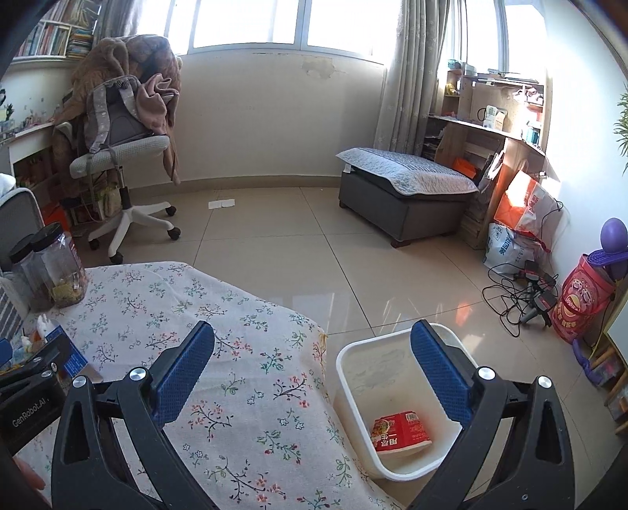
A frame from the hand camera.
Query: i need the depth for point (397, 286)
Answer in cm. Leave out the unit.
Result: 88.2
Query: what depth is point (469, 100) at
Answer in cm. Leave out the unit.
Result: 133.3
Query: Looking at this photo, what's the depth of point (413, 195) (cm)? Leave out the unit.
Result: 98.3
Query: Find the distance between point (167, 379) and the camera. Answer in cm. Leave out the unit.
Result: 6.3
Query: Please tell me the depth of point (404, 231) as seen from the camera. Answer in cm. Leave out the unit.
Result: 107.1
Query: Judge whether point (458, 84) lies more than 300 centimetres away from the camera. Answer yes or no.
Result: no
